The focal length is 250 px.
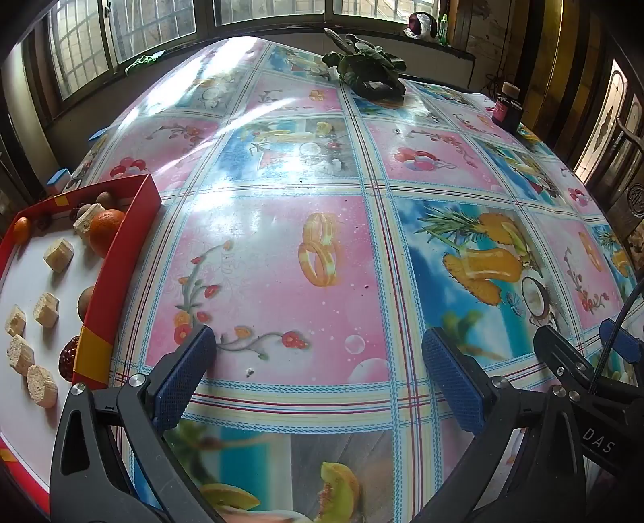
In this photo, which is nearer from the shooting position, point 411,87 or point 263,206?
point 263,206

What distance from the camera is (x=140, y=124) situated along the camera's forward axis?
21.6cm

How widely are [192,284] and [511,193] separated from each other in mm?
290

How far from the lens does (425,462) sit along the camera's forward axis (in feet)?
0.253

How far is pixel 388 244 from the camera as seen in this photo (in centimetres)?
14.8

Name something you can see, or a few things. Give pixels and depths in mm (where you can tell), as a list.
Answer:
- smaller orange fruit [22, 230]
- shallow red tray [121, 258]: 120 mm
- table [322, 250]: 145 mm

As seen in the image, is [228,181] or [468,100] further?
[468,100]

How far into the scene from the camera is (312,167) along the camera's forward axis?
194 millimetres

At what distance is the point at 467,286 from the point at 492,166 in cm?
18.3

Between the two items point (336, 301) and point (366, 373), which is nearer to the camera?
point (366, 373)

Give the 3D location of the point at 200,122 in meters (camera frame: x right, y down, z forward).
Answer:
(-0.145, -0.171, 0.242)

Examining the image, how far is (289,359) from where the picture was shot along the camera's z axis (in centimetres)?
10.9

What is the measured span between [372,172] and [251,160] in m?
0.106

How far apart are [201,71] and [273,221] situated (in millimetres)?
341

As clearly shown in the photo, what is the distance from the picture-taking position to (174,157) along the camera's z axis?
0.709ft

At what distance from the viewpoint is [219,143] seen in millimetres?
227

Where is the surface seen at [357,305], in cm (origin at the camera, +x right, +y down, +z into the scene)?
(2.0, 2.2, 12.5)

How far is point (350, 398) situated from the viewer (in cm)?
9.8
